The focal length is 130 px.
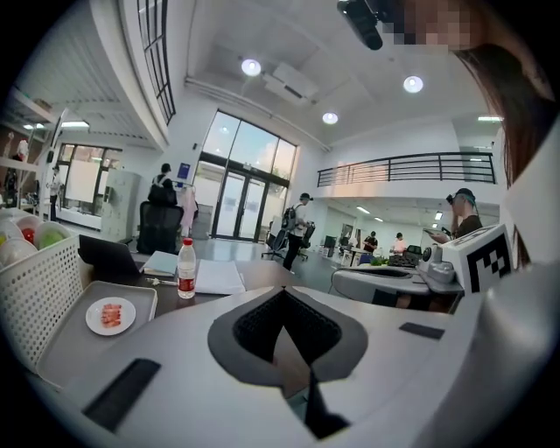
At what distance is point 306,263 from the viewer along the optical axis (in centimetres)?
360.4

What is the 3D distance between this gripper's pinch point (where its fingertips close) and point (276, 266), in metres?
0.88

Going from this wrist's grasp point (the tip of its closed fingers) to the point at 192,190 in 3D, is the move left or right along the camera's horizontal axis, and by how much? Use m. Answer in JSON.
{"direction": "left", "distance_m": 2.186}

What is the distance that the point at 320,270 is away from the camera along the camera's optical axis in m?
3.23

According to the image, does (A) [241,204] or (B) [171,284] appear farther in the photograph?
(A) [241,204]

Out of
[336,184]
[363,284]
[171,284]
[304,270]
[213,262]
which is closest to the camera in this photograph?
[363,284]

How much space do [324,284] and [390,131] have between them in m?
5.03

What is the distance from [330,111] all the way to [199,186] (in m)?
5.12

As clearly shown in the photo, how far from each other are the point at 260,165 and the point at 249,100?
7.406 ft

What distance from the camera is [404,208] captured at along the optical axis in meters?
3.35

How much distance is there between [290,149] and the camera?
16.563 feet

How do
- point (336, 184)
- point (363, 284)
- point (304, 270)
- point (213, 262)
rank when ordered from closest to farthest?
point (363, 284) → point (213, 262) → point (304, 270) → point (336, 184)

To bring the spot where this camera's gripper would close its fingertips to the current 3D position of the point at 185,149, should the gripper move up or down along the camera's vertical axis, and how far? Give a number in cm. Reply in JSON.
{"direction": "up", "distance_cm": 208.9}

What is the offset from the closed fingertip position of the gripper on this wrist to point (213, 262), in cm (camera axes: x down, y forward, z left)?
(19.4, 61.0, 41.9)

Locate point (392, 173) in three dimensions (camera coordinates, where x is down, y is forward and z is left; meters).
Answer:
(-1.414, 3.095, -3.249)

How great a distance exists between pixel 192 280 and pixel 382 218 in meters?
6.04

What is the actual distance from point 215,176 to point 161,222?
3082mm

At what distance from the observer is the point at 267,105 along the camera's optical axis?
3651 millimetres

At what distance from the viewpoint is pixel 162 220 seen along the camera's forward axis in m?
1.15

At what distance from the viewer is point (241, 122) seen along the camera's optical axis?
3.86 metres

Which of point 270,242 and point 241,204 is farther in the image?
point 241,204

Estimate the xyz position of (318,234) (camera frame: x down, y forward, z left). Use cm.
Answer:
(59.5, 578.7, -162.4)

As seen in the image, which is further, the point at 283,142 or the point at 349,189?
the point at 283,142

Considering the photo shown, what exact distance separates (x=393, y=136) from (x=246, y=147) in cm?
488.4

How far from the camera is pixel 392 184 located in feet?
10.00

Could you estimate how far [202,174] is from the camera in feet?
11.60

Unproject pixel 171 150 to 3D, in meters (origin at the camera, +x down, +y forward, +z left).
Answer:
(-1.938, 2.729, 3.023)
